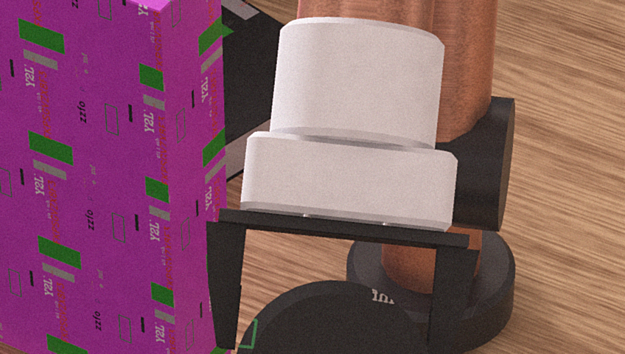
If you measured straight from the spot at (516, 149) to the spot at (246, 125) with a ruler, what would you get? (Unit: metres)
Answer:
Approximately 0.18 m.
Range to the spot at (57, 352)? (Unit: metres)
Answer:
Approximately 1.55 m.
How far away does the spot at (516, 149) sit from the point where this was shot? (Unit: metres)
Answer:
Approximately 1.71 m.
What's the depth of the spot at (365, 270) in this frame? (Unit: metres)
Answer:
Approximately 1.57 m.
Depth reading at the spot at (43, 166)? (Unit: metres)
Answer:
Approximately 1.46 m.
